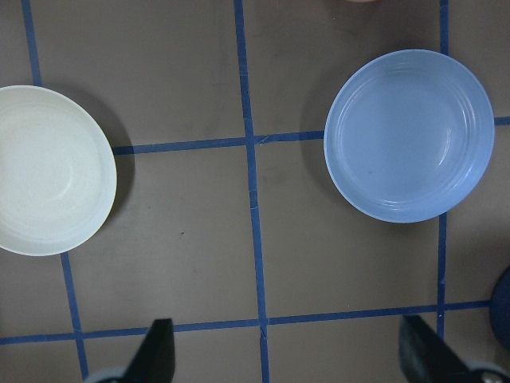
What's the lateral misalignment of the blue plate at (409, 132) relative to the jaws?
Close to 175 mm right.
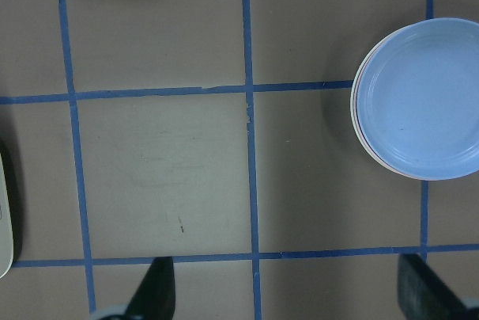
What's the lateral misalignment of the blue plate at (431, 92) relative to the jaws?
Close to 223 mm right.
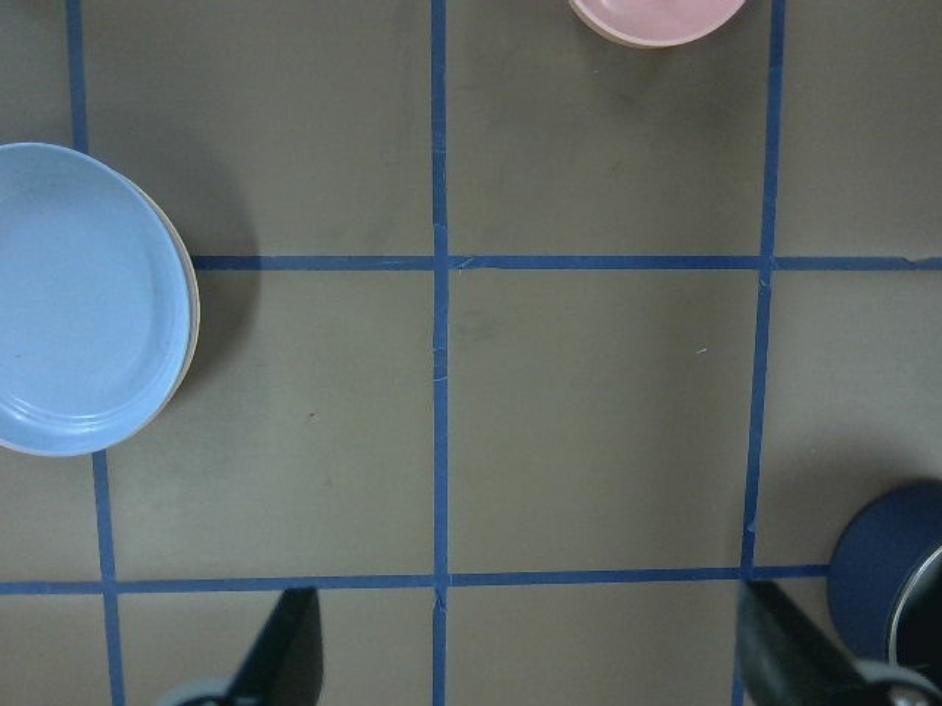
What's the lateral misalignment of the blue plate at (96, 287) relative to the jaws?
Close to 275 mm left.
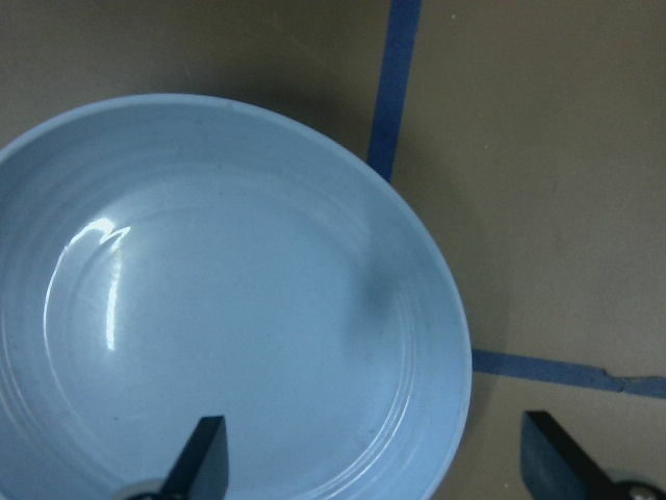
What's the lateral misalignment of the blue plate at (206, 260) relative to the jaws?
Close to 61 mm left.
